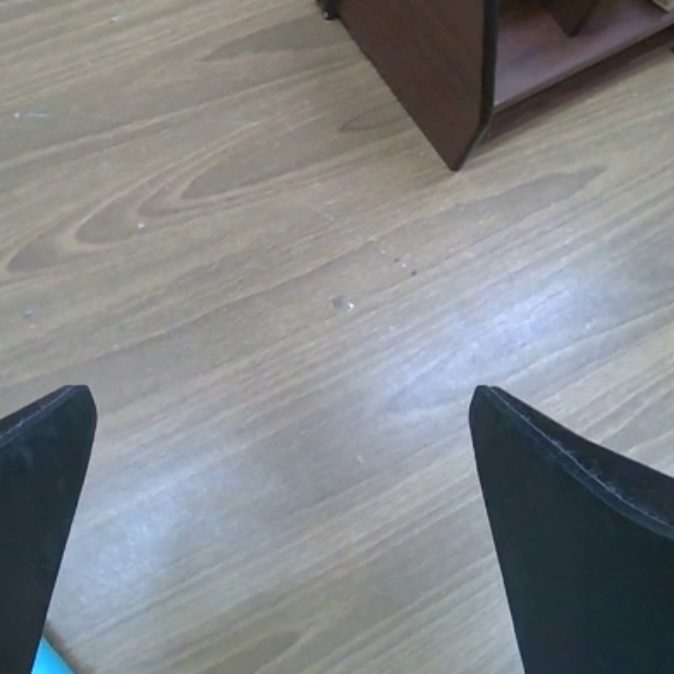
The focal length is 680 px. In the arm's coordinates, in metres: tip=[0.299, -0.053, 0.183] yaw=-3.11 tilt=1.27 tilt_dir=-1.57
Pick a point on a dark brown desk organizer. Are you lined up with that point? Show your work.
Dark brown desk organizer: at (478, 0)
Spot straight below the gripper: (263, 501)
Offset right in the picture ~ 0.084 m
Offset up in the picture ~ 0.190 m
Picture right, in the arm's axes = (cos(yaw), sin(yaw)) = (cos(-3.11), sin(-3.11)) = (-1.000, -0.032)
Picture up, in the arm's axes = (-sin(yaw), cos(yaw)) = (0.032, -1.000)
Move = offset right * picture right + offset up * picture up = 0.084 * (-1.000, -0.032) + 0.190 * (0.032, -1.000) = (-0.078, -0.193) m
Goal = tip + move = (0.299, -0.053) + (-0.078, -0.193) = (0.221, -0.246) m
Distance to move = sqrt((-0.078)**2 + (-0.193)**2) = 0.208 m
Lined up (within 0.02 m)? 0.208 >= 0.02, so no
